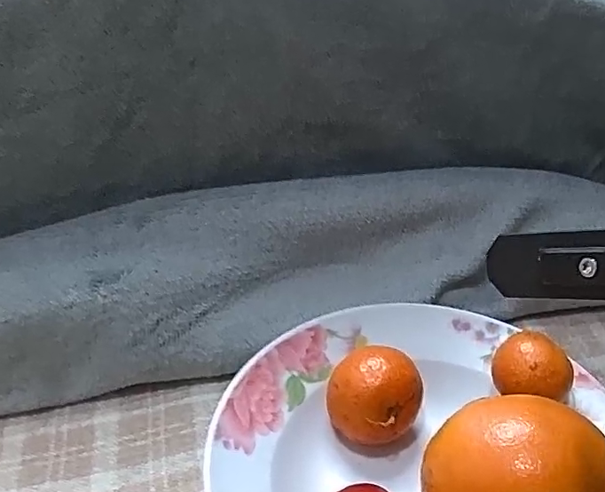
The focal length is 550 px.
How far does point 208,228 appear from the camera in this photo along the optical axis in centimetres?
25.6

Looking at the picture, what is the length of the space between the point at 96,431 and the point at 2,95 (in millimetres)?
160

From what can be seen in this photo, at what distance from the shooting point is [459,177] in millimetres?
292

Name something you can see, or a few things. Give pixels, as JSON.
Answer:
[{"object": "plate", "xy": [247, 490]}]

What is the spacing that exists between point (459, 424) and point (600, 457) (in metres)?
0.049

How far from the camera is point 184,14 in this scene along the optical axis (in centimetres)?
22.6

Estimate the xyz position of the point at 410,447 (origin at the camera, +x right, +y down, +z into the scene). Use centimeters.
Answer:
(4.6, 8.6, 22.1)

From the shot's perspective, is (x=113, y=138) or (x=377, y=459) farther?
(x=113, y=138)

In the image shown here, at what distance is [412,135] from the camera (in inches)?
11.43

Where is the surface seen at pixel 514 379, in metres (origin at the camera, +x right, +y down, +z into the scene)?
(0.086, 0.053, 0.205)

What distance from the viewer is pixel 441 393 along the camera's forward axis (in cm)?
24.1

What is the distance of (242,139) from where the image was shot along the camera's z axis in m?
0.266

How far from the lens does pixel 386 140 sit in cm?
28.8

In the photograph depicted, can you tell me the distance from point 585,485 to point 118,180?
0.238 meters

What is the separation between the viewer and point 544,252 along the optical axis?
5.48 inches

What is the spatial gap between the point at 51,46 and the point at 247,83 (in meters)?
0.094

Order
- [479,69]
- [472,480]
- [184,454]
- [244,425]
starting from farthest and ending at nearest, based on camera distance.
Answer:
[479,69], [184,454], [244,425], [472,480]

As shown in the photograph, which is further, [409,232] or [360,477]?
[409,232]
